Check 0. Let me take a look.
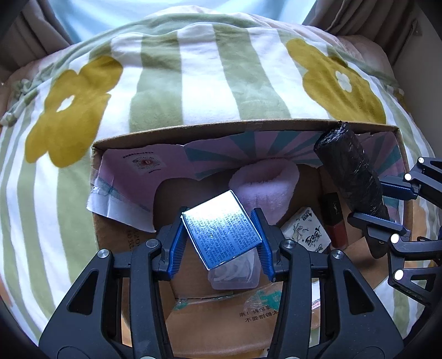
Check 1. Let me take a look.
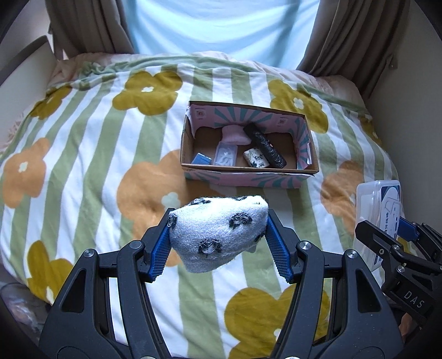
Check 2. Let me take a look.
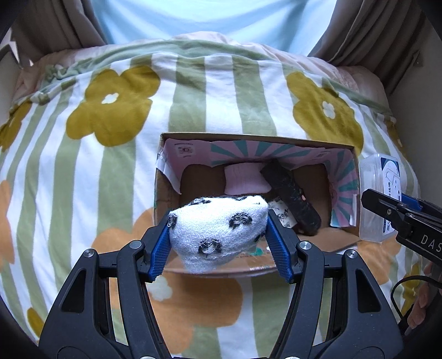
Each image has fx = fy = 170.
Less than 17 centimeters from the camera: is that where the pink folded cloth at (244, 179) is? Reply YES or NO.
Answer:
NO
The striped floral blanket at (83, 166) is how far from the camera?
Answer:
About 26.8 centimeters
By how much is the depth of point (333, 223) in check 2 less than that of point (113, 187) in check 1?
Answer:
10.2 centimeters
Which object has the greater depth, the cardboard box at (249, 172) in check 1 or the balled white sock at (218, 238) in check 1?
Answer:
The cardboard box
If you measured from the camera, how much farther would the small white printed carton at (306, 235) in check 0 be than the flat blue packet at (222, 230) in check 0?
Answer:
About 7.1 centimeters
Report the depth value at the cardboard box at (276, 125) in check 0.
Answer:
About 11.3 centimeters
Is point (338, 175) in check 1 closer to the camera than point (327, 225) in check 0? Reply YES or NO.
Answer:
NO
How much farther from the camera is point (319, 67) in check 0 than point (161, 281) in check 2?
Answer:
4.2 centimeters
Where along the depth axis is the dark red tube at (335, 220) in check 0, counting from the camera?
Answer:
About 17.8 centimeters
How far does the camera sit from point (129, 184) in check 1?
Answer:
About 39.0 centimeters
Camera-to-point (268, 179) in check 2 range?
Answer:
About 27.5 centimeters
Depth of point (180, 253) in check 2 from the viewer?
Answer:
About 9.5 centimeters
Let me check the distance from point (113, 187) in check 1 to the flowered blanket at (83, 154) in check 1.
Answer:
About 17.0 centimeters
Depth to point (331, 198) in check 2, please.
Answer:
About 29.1 centimeters
